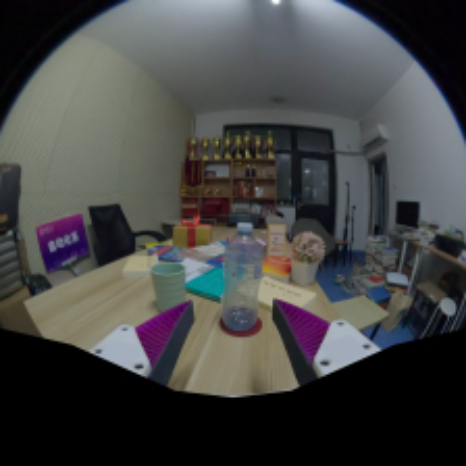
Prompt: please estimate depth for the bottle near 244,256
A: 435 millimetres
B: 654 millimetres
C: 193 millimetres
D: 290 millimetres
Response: D

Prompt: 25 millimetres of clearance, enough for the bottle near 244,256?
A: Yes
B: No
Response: B

